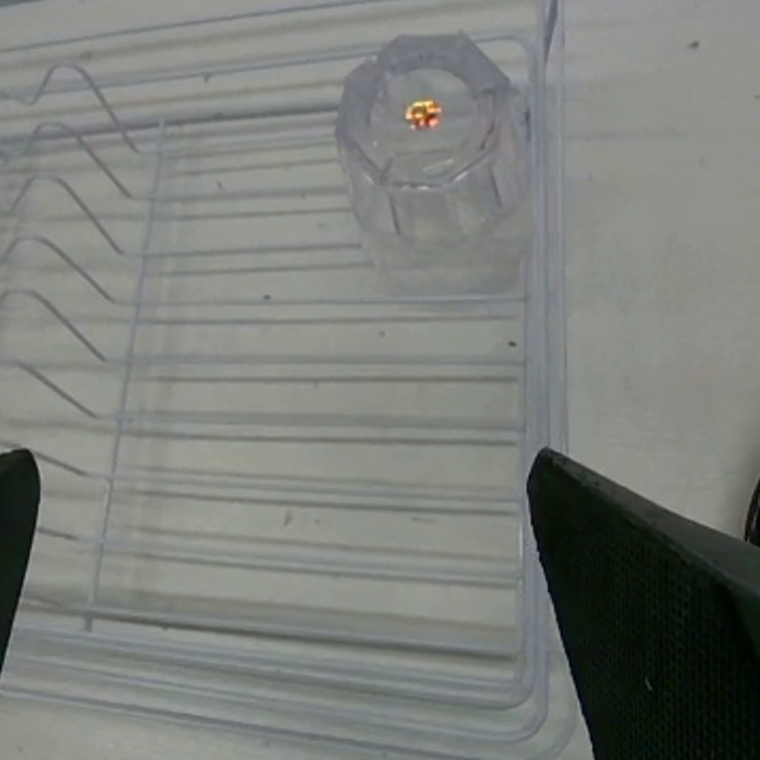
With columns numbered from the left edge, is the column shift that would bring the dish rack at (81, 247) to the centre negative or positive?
positive

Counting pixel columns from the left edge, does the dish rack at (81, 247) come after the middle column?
no

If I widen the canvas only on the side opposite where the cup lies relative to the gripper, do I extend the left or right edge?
left

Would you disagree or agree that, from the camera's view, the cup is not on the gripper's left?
agree

